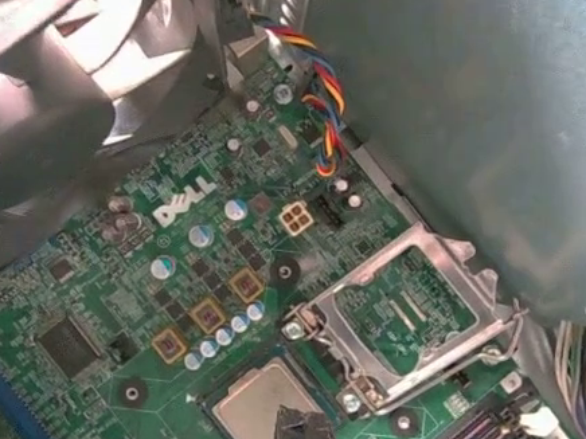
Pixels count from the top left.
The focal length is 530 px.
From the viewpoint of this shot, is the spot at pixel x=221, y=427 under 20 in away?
yes

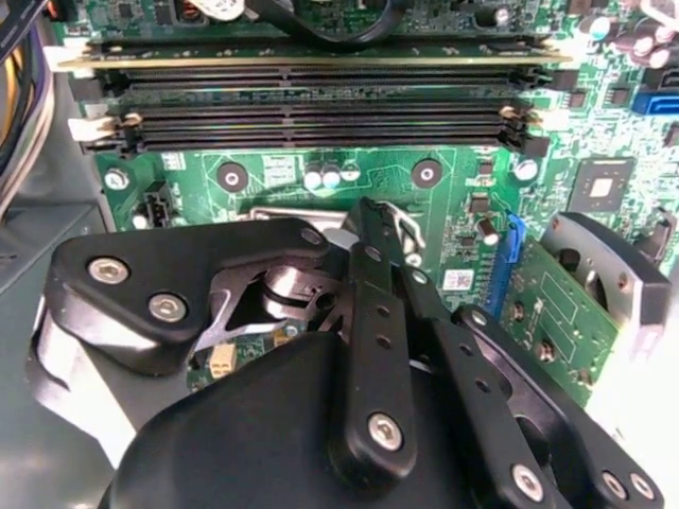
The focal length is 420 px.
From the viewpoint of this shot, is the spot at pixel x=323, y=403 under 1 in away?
no

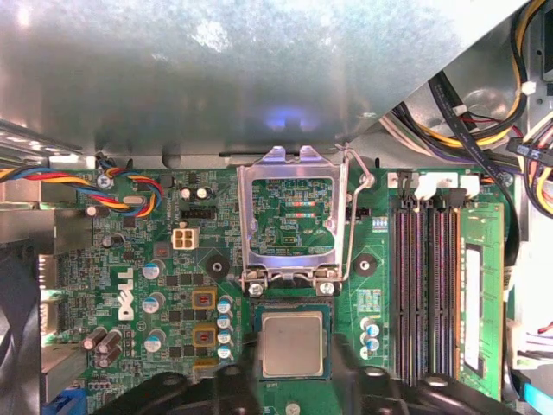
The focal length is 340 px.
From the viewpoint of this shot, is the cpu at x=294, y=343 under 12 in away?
yes

